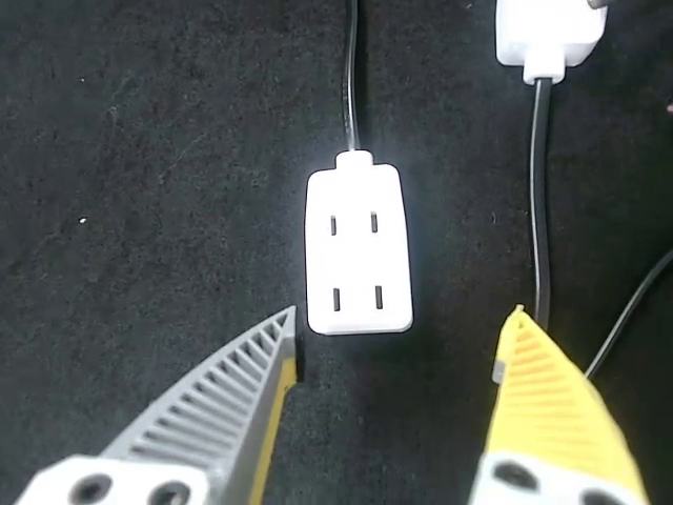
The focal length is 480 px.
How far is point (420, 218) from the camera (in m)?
0.152
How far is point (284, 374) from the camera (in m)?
0.110
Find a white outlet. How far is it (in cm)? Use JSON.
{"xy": [359, 283], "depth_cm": 13.3}
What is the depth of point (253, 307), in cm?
15.5
